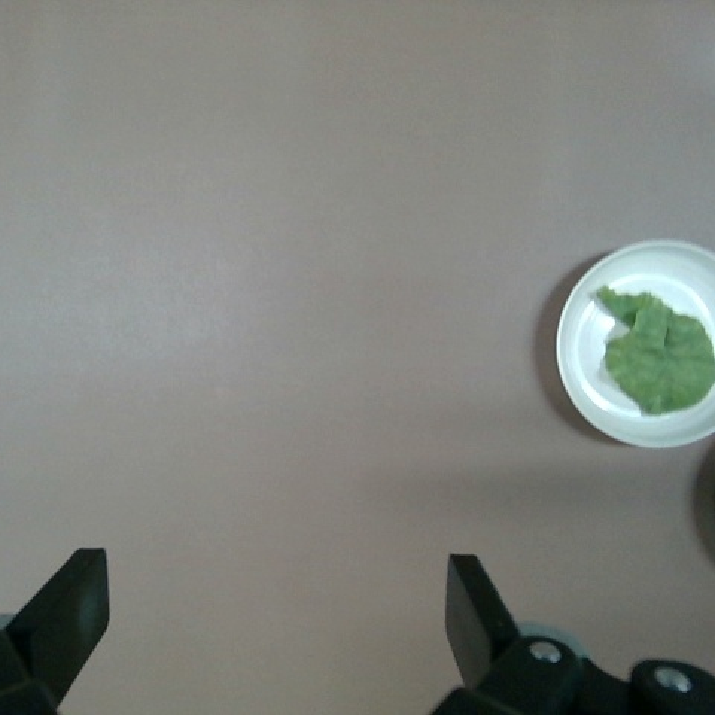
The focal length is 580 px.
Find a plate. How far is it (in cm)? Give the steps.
Location: (688, 276)
Edge pixels: (659, 240), (659, 447)
Span in the image = 447 − 240 = 207 px
Real span ≈ 20.0 cm
Distance = focal length × real span / span in the image = 580 × 20.0 / 207 = 56.0 cm
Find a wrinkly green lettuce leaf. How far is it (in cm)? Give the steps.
Location: (662, 364)
Edge pixels: (653, 296), (666, 411)
Span in the image = √((666 − 653)² + (411 − 296)²) = 116 px
Real span ≈ 11.4 cm
Distance = focal length × real span / span in the image = 580 × 11.4 / 116 = 57.0 cm
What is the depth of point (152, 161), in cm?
58.3
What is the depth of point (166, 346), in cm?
58.8
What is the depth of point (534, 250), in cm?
57.6
